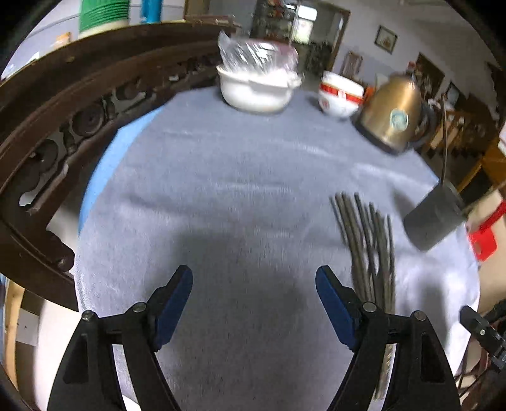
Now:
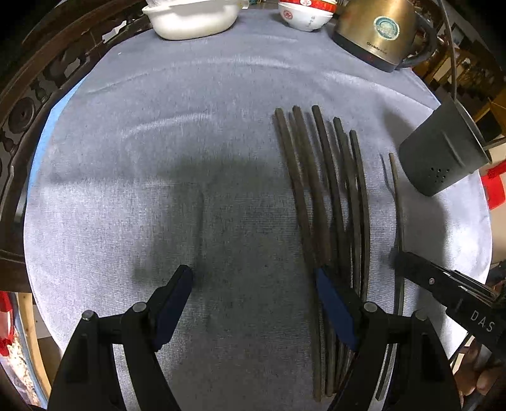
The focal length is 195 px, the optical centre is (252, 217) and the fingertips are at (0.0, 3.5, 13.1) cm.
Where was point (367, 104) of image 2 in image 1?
[383, 189]
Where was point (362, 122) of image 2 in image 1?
[380, 203]
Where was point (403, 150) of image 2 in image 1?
[406, 222]
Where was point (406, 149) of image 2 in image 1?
[409, 221]
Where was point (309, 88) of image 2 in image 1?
[346, 177]
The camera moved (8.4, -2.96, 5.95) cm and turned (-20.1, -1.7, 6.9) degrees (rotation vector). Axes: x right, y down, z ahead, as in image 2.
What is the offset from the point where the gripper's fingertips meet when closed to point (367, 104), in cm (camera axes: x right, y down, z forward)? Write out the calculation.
Same point in image 1: (383, 189)
Lens distortion: too large to triangulate
Estimated depth ≈ 18.5 cm
Right of the camera ≈ 14.8 cm
Down from the camera ≈ -14.4 cm
From the fingertips = (right, down, depth) - fingertips = (14.8, -14.4, 18.5) - (0.0, 3.5, 13.1) = (14.8, -17.9, 5.4) cm
Between the fingers? no
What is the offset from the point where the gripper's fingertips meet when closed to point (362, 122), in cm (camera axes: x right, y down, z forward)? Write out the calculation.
Same point in image 1: (380, 203)
Lens distortion: too large to triangulate
Estimated depth ≈ 17.2 cm
Right of the camera ≈ 12.2 cm
Down from the camera ≈ -10.5 cm
From the fingertips = (right, down, depth) - fingertips = (12.2, -10.5, 17.2) - (0.0, 3.5, 13.1) = (12.2, -14.0, 4.1) cm
Between the fingers? no
